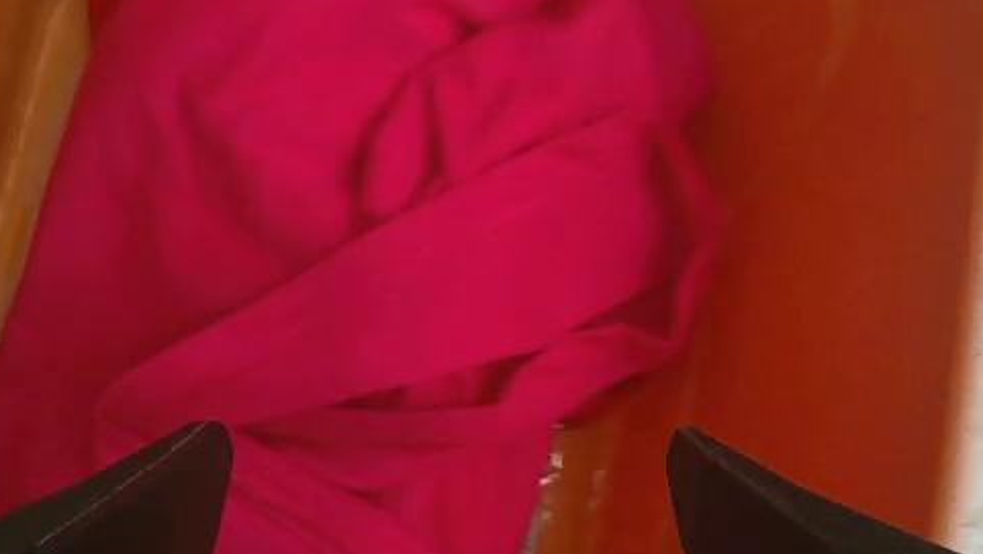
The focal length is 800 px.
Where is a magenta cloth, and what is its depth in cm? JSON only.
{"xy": [377, 207], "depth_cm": 24.4}
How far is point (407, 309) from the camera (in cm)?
24.1
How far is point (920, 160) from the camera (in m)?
0.20
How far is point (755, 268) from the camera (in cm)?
25.6
